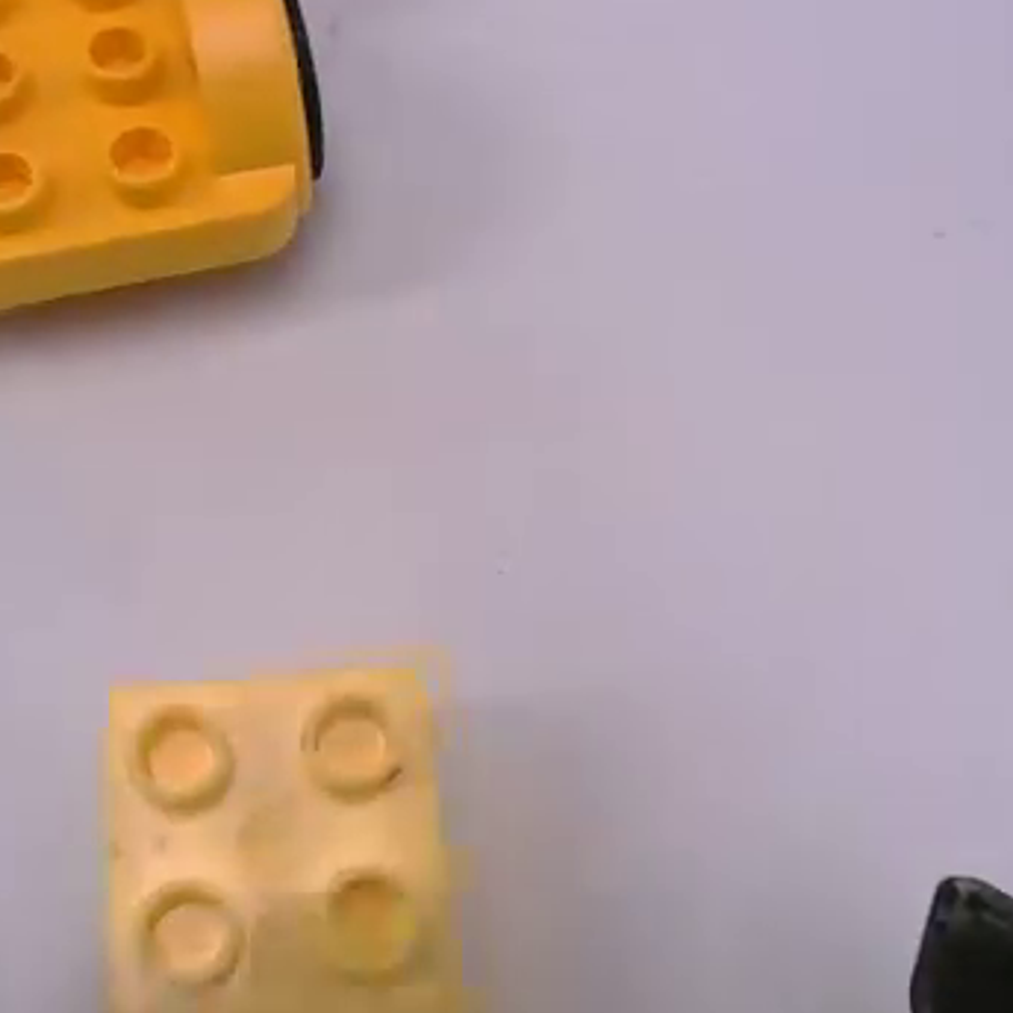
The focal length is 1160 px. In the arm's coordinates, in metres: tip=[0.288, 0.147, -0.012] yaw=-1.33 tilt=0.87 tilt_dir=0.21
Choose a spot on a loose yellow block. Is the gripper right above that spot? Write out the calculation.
Loose yellow block: pixel (287, 987)
Spot straight below the gripper: (353, 958)
Gap right in the image ~ -0.006 m
Gap up in the image ~ -0.003 m
Image right, in the arm's axes = (cos(yaw), sin(yaw)) = (cos(-1.33), sin(-1.33)) = (0.238, -0.971)
Image up, in the arm's axes = (-sin(yaw), cos(yaw)) = (0.971, 0.238)
Move = gap right * image right + gap up * image up = -0.006 * (0.238, -0.971) + (-0.003) * (0.971, 0.238) = (-0.004, 0.005) m
Target = tip + move = (0.288, 0.147) + (-0.004, 0.005) = (0.284, 0.152) m
Distance to move = sqrt((-0.004)**2 + 0.005**2) = 0.006 m
Lined up (within 0.02 m)? 0.006 < 0.02, so yes
